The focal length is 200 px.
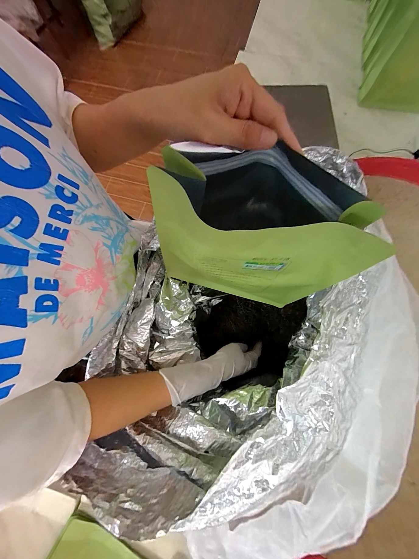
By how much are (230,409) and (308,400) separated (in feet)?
0.51

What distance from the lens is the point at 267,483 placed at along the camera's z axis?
177 millimetres

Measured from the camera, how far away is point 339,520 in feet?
0.60

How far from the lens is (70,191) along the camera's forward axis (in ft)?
0.65

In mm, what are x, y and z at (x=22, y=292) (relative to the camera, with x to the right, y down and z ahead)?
(-160, 11, 170)

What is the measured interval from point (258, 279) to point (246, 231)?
0.13 meters

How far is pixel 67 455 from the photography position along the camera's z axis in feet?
0.77

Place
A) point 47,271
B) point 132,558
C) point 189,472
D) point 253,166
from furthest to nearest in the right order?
point 132,558, point 189,472, point 253,166, point 47,271

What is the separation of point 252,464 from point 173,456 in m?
0.14

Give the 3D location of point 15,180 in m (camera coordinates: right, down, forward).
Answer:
(-0.157, -0.080, 0.162)

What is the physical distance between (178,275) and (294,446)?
27.6cm

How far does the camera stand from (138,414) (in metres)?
0.28

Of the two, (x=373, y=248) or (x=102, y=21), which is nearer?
(x=373, y=248)

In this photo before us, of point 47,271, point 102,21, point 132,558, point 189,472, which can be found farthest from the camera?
point 102,21

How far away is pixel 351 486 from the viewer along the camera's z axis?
7.33 inches

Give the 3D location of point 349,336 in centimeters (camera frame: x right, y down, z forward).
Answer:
(14.8, 6.0, 21.1)

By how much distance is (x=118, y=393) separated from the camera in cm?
27.7

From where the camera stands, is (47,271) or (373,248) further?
(47,271)

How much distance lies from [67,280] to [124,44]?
7.757ft

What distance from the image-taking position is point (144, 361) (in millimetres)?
350

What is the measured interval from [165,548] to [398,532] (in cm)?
47.7

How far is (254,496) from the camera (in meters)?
0.18

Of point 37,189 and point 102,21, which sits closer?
point 37,189
